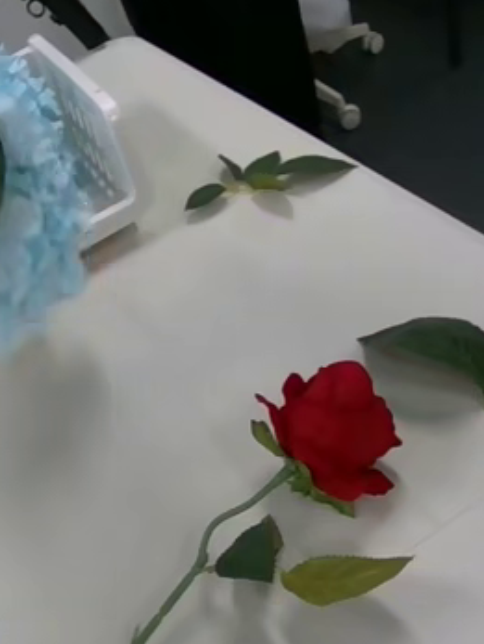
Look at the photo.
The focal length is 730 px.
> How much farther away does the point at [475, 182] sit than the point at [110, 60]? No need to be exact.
~781 millimetres
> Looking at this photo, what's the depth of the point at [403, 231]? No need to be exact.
~623 millimetres
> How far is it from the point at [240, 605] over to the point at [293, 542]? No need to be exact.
~51 millimetres
